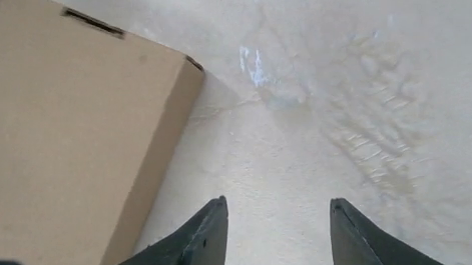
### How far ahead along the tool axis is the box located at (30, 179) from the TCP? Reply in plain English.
Counting only the direction the gripper points, the box is ahead of the jaw tips by 4.2 centimeters.

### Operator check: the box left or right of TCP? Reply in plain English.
Relative to the end effector, the box falls on the left.

